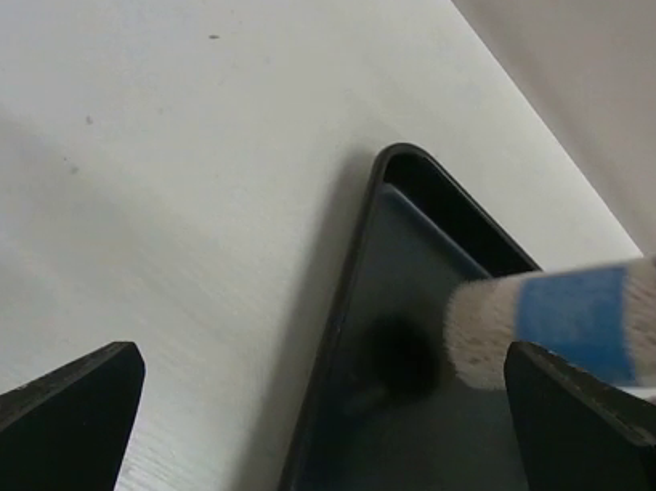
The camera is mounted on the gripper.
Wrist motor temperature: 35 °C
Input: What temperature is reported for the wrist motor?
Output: The wrist motor temperature is 35 °C.
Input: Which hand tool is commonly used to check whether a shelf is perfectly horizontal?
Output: A spirit level
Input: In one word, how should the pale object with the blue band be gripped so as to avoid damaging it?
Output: Gently
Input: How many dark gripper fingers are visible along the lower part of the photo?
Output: Two fingers
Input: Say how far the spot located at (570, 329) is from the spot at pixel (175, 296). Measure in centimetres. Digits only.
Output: 16.7
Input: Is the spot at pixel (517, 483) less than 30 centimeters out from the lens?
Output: No.
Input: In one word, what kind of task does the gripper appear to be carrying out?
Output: Transferring
